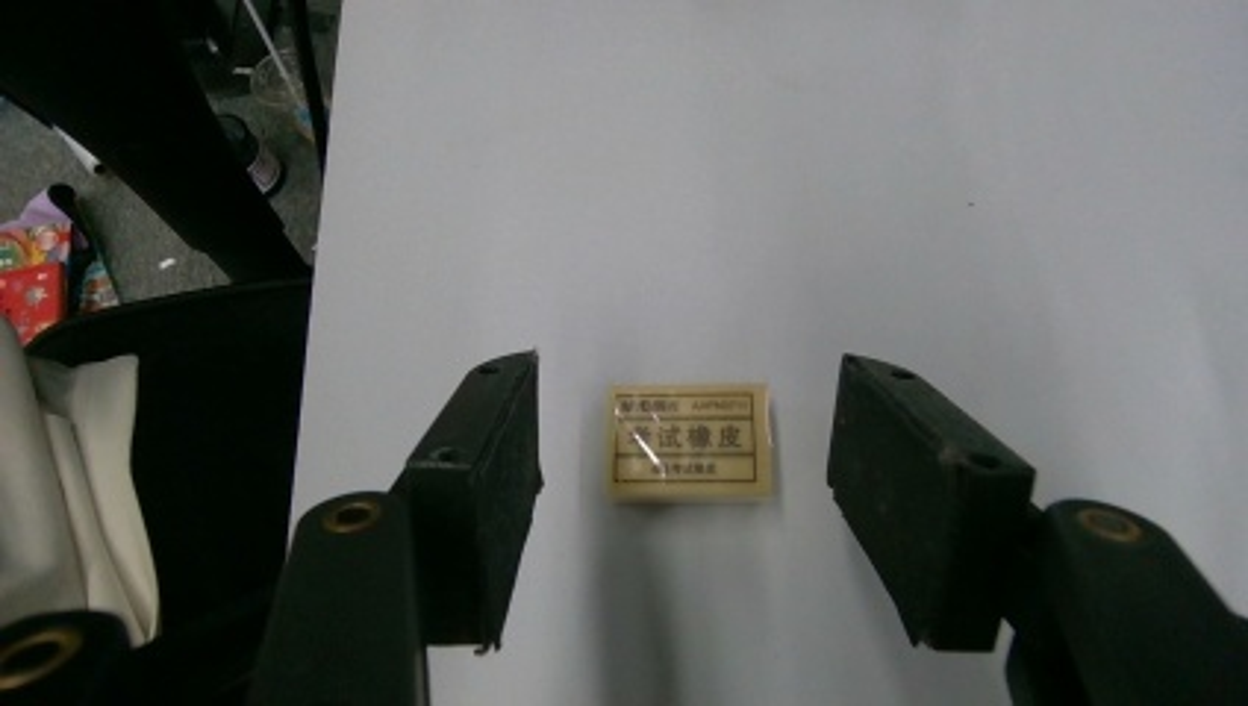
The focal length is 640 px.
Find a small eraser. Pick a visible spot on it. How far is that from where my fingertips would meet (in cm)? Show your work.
Where the fingertips would meet: pixel (673, 390), depth: about 11.2 cm
Small eraser: pixel (690, 430), depth: about 12.6 cm
Forward = object depth - fingertip depth = 12.6 - 11.2 = 1.4 cm
Right of the fingertips: about 0.4 cm
Down from the fingertips: about 0.9 cm
Total distance = sqrt(forward^2 + right^2 + down^2) = sqrt(1.4^2 + 0.4^2 + 0.9^2) = 1.7 cm
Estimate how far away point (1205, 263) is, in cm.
13.9
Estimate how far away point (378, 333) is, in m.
0.154
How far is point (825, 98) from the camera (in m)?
0.162
